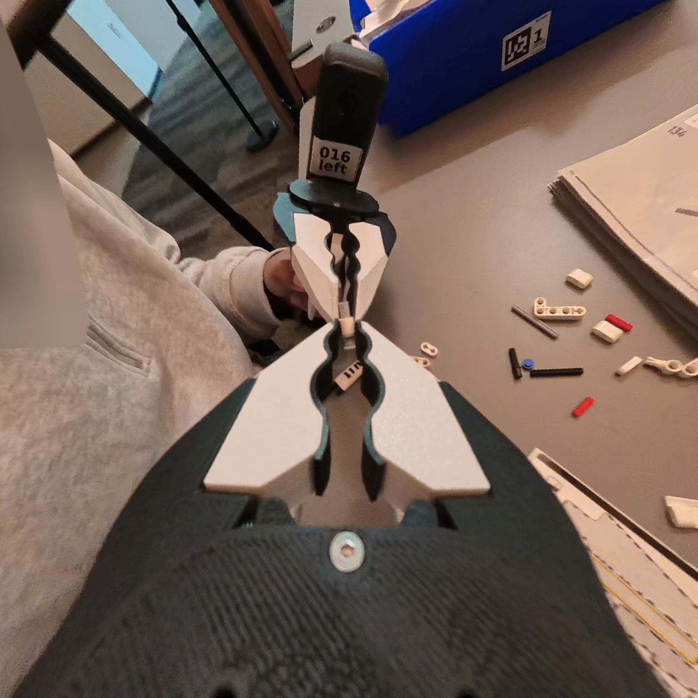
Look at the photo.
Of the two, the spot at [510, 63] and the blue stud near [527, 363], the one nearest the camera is the blue stud near [527, 363].
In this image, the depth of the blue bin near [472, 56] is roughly 11 inches.
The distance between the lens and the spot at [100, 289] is 10 inches.
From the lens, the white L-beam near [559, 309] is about 9 inches away.
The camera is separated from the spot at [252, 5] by 47 inches.
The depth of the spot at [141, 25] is 118 inches.
